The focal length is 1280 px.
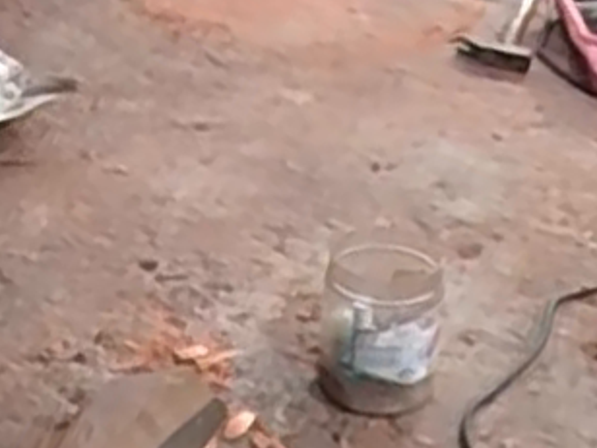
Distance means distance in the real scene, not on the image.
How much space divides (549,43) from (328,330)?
0.685 metres

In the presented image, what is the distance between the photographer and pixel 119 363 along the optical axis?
1.020m

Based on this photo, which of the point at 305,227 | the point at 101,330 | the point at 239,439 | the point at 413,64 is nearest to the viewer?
the point at 239,439

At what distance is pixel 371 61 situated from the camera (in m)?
1.551

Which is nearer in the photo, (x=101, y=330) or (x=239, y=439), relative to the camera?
(x=239, y=439)

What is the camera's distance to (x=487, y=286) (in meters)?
1.147

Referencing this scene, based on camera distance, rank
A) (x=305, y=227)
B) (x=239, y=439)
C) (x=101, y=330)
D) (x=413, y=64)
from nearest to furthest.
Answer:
1. (x=239, y=439)
2. (x=101, y=330)
3. (x=305, y=227)
4. (x=413, y=64)

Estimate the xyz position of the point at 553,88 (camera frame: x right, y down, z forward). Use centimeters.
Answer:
(30.1, -16.0, 151.8)

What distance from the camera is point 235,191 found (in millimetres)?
1261

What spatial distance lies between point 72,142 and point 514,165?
0.458m

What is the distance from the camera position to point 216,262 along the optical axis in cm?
115.6

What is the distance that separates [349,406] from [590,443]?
7.13 inches

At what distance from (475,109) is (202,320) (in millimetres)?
518

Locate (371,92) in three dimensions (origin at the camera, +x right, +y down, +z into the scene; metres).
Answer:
(0.084, -0.153, 1.485)

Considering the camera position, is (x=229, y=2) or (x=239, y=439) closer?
(x=239, y=439)

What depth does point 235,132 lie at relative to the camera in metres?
1.355

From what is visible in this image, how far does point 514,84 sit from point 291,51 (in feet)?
0.875

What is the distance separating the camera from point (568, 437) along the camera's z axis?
0.973 m

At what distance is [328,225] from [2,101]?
0.360 m

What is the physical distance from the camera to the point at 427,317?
0.947m

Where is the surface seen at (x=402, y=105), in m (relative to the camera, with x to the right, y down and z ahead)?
(0.116, -0.133, 1.442)

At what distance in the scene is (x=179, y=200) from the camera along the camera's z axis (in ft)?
4.042

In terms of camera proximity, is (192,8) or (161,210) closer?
(161,210)
